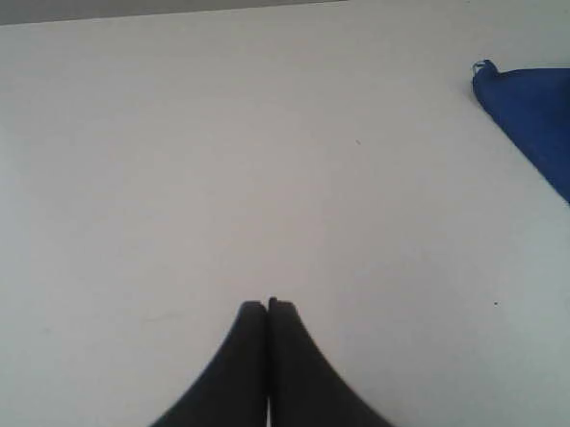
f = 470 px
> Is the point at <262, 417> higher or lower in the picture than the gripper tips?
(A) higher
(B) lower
B
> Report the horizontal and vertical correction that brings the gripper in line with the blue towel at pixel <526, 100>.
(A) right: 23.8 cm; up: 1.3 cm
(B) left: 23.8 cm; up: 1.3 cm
A
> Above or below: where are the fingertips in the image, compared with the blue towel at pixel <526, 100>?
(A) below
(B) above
A
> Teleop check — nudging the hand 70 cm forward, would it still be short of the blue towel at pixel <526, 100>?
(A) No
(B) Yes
A
